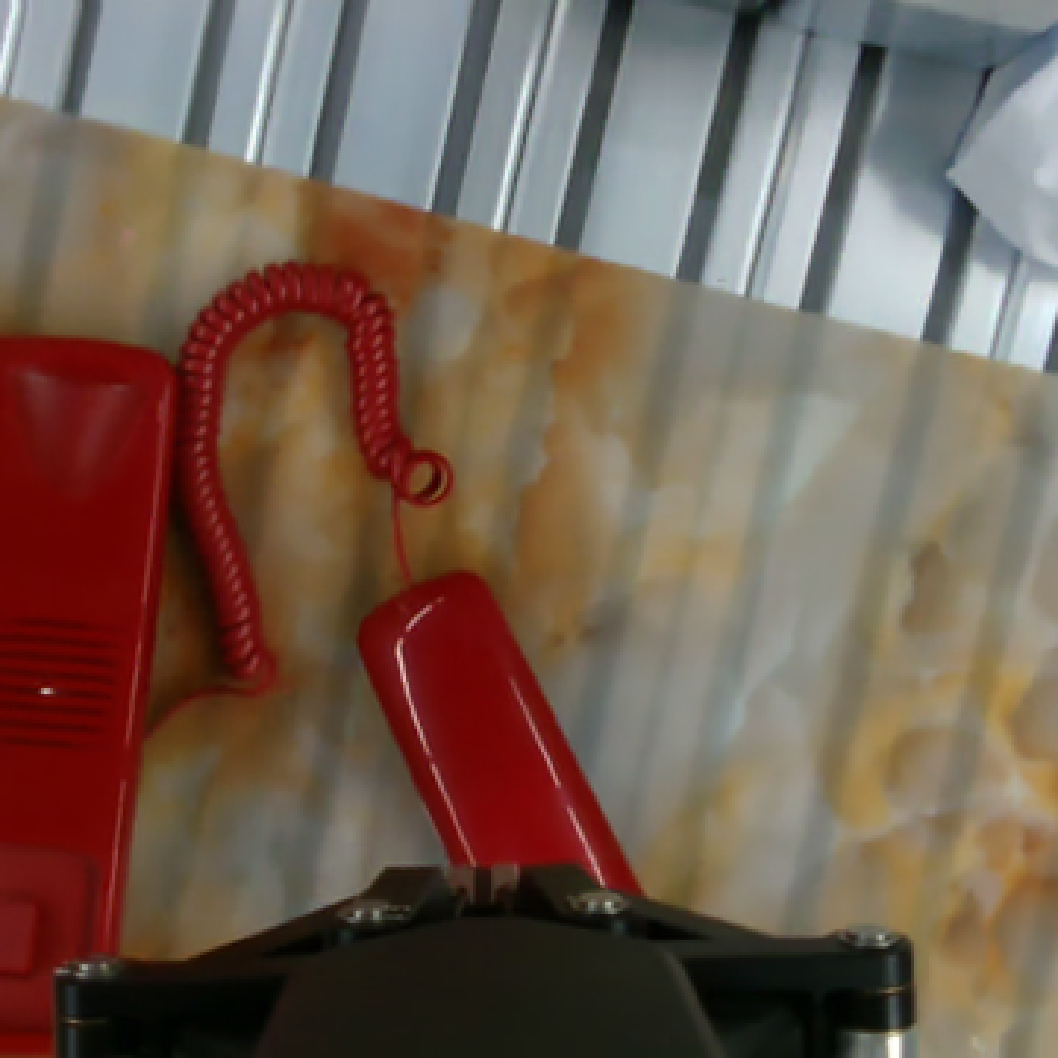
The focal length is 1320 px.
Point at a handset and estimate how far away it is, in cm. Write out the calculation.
Position in the image: (498, 777)
Endpoints: (417, 793), (553, 724)
Size in pixels = √((553 − 417)² + (793 − 724)²) = 153 px
Real size ≈ 4.6 cm
Distance from the camera = focal length × real size / size in pixels = 1320 × 4.6 / 153 = 39.7 cm
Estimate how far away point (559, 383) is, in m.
0.420
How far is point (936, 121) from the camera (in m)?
0.418
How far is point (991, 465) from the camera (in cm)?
42.4
